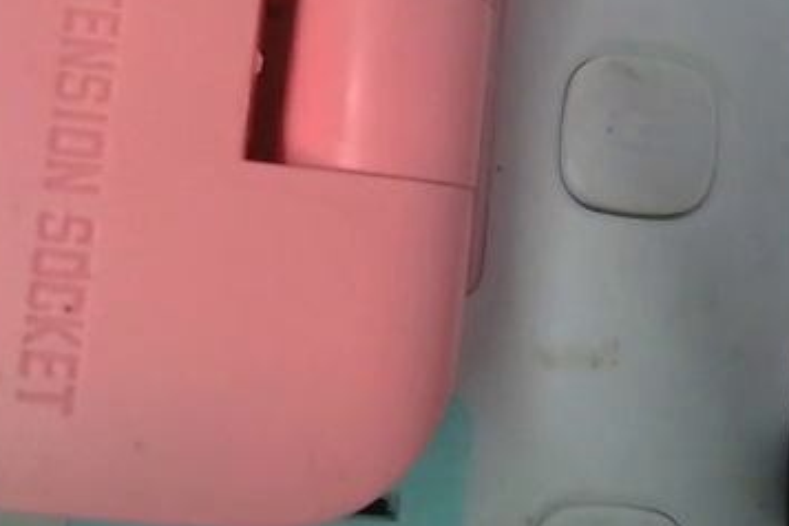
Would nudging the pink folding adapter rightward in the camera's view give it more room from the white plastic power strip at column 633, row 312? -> No.
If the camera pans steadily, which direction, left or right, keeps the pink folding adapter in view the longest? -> Left.
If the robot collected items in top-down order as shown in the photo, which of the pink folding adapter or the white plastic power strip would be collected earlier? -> The pink folding adapter.
